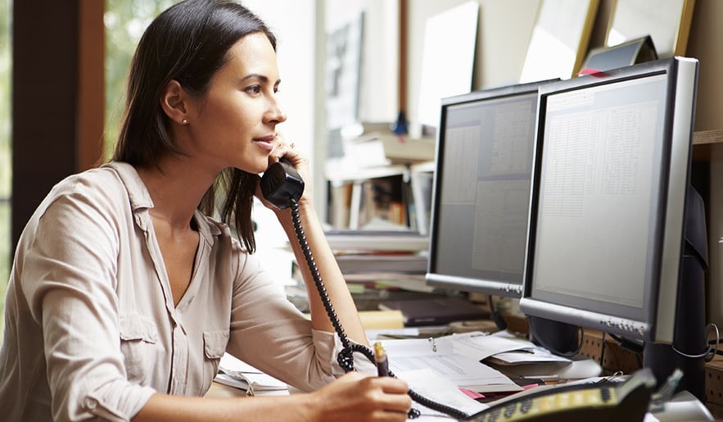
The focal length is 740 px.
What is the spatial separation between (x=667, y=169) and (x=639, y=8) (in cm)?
72

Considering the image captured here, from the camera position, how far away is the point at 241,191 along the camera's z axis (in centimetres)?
146

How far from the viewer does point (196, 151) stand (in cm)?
125

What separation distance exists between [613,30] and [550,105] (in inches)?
18.8

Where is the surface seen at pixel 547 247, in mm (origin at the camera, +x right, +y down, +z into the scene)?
(327, 65, 1296)

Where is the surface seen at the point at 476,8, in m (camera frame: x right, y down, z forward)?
(0.37, -0.65, 2.37)

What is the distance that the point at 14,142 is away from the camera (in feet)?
9.82

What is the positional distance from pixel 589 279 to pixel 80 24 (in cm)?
253

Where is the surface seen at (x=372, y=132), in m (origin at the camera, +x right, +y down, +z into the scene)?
(0.04, -0.27, 2.57)

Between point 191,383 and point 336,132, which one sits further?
point 336,132

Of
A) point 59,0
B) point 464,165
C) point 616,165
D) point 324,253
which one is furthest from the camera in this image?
point 59,0

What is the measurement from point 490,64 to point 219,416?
5.51ft

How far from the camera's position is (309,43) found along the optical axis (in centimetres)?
329

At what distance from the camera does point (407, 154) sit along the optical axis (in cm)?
238

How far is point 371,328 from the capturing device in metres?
1.71

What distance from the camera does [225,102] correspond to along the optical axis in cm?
122

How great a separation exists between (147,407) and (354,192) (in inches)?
81.0

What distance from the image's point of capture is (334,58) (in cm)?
329

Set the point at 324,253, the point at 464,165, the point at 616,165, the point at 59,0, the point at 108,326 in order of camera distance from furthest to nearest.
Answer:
the point at 59,0
the point at 464,165
the point at 324,253
the point at 616,165
the point at 108,326

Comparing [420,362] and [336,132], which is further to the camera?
[336,132]

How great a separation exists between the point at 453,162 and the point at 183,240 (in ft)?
2.09

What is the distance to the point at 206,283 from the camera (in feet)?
4.25

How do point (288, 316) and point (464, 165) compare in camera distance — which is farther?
point (464, 165)
